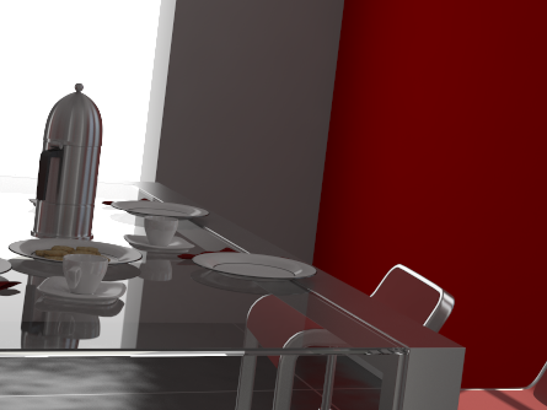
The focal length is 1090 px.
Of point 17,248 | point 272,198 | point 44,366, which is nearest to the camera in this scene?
point 17,248

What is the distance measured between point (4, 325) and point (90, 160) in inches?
26.2

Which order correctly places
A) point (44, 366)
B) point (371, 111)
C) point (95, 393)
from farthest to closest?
1. point (371, 111)
2. point (44, 366)
3. point (95, 393)

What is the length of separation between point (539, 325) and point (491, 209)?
553 mm

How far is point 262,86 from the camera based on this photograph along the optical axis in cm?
565

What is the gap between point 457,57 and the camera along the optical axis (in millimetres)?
4582

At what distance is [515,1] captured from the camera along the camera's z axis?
418 centimetres

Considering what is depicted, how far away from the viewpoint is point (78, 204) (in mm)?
2040

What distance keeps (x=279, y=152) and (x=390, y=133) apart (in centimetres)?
80

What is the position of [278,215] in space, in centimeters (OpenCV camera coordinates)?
(3, 5, 580)

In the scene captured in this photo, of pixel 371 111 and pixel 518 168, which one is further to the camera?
pixel 371 111

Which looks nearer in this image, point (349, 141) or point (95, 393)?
point (95, 393)

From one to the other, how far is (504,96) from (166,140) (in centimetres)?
194

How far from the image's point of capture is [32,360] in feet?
15.9

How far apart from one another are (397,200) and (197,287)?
3349mm

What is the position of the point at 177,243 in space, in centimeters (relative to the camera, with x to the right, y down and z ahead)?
(-18, 7, 208)

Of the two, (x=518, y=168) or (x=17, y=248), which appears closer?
(x=17, y=248)

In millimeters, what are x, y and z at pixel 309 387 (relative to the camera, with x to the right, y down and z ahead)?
(159, 788, 4812)

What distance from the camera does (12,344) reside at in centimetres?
134

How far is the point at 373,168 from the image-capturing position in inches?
208

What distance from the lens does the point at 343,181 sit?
5.60 meters

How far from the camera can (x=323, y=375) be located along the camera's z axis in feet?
16.5

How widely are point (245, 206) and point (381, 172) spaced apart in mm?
860
